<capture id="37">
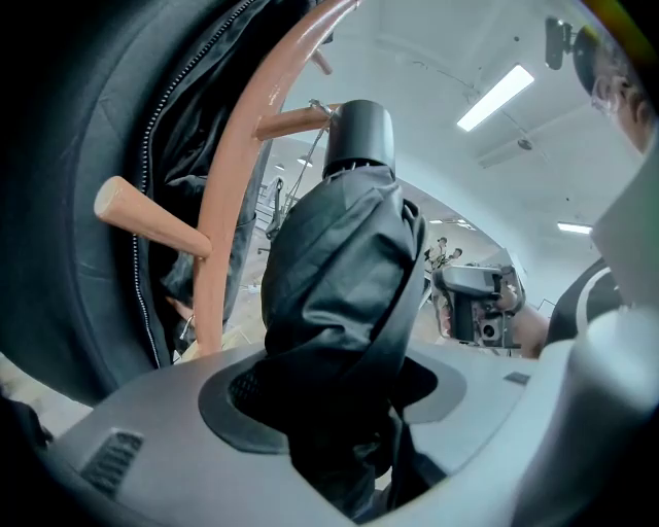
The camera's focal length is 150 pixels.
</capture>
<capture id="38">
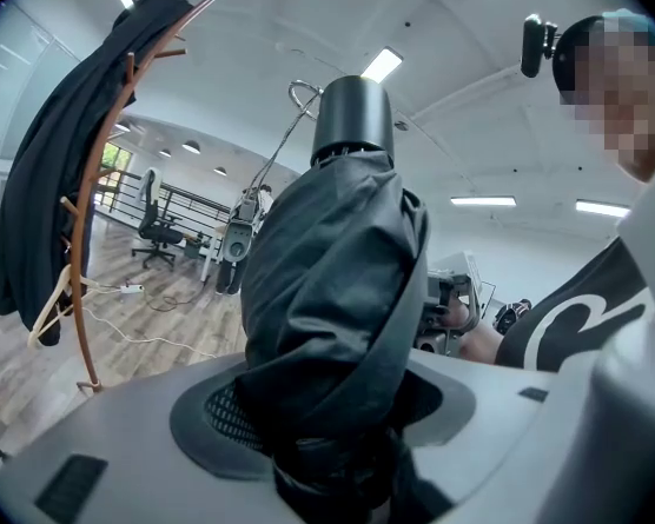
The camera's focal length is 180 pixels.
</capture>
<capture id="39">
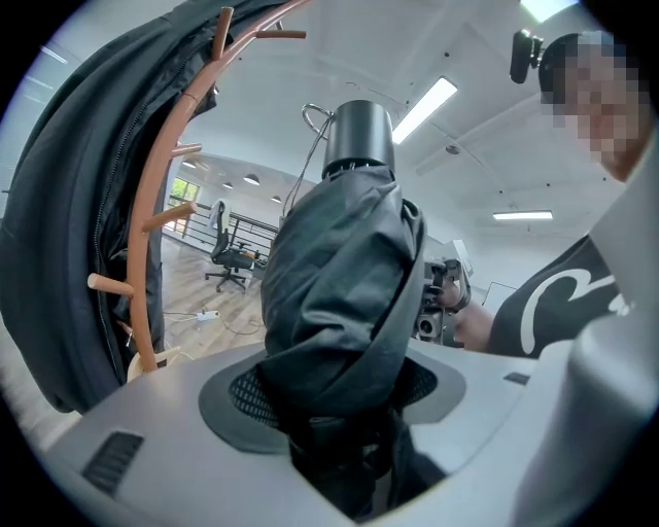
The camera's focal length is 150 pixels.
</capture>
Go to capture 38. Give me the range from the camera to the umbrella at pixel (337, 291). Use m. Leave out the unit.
0.069
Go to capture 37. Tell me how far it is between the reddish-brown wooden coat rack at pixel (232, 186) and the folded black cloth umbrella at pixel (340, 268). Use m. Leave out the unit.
0.107
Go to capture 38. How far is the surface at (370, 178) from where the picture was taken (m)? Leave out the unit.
0.079
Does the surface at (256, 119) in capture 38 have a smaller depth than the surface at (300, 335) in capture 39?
No.
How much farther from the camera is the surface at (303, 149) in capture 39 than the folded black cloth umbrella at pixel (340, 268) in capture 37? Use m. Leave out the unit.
2.777
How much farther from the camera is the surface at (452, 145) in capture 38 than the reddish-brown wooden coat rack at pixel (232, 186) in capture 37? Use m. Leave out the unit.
2.179
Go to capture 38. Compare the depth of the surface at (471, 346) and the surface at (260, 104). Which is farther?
surface at (260, 104)
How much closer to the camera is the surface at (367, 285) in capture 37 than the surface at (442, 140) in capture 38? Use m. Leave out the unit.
2.237
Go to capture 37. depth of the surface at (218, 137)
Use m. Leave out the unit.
0.105
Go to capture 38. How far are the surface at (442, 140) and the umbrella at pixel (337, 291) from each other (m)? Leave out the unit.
3.549
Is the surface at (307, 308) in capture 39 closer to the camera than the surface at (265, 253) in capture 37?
Yes.
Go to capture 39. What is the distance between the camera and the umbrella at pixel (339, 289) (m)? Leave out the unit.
0.066
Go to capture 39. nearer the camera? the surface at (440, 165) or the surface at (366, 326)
surface at (366, 326)
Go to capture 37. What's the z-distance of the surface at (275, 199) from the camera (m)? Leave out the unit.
1.929
